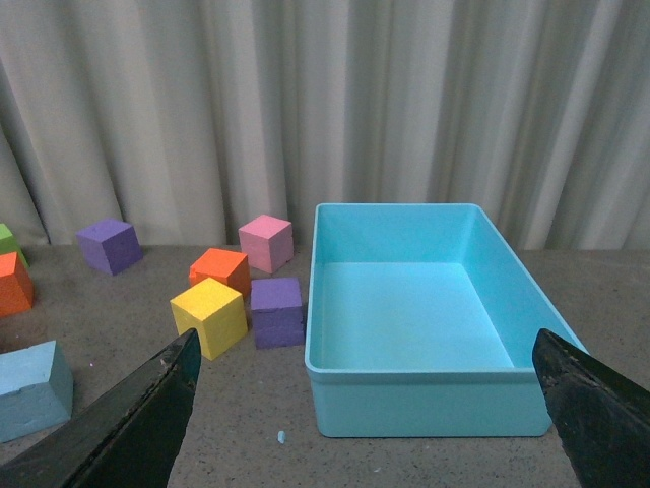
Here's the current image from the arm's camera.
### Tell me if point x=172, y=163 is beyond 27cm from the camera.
Yes.

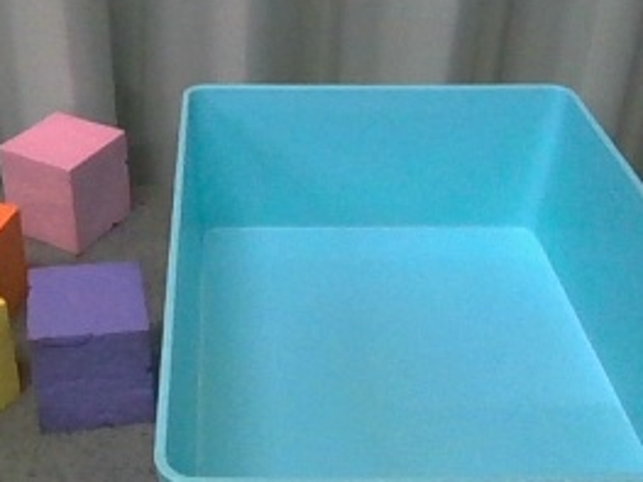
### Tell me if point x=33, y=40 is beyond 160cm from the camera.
No.

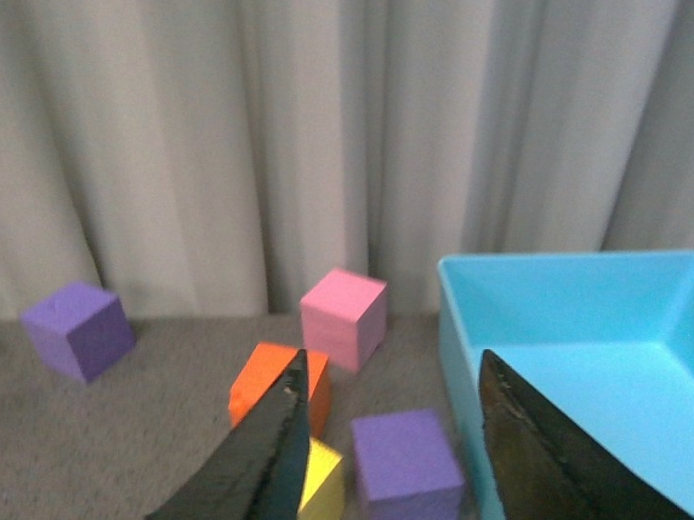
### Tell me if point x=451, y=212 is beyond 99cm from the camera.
No.

